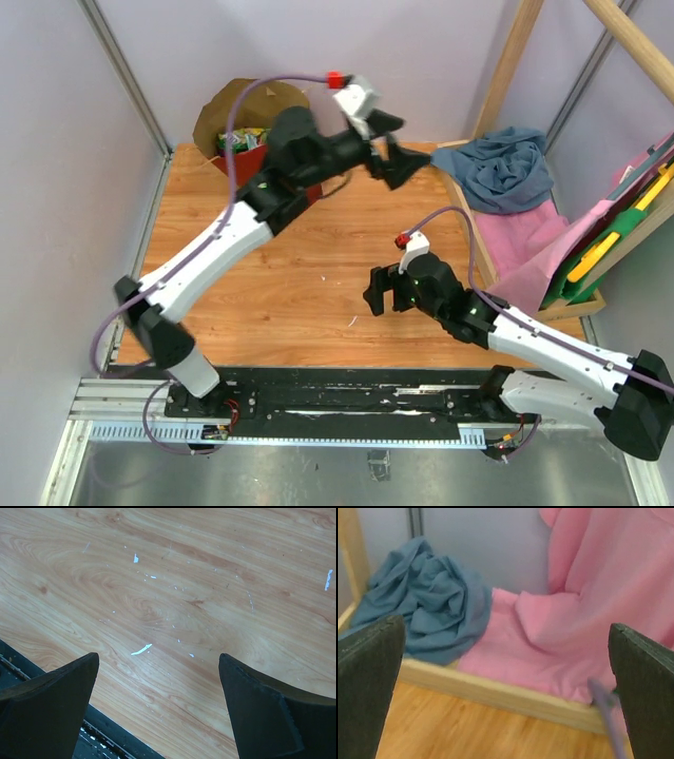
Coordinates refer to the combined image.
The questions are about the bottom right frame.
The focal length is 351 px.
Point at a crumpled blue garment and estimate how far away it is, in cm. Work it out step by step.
Pixel: (430, 602)
Opposite edges: (370, 581), (479, 637)
Size in the image = √((479 − 370)² + (637 − 581)²) = 123 px
True size ≈ 23.8 cm
Depth = focal length × true size ÷ size in the image = 351 × 23.8 ÷ 123 = 67.9 cm
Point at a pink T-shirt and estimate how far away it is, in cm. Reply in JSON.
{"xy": [645, 553], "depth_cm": 42.6}
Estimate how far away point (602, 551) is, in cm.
55.6
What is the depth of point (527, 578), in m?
0.811
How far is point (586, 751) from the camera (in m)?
0.568
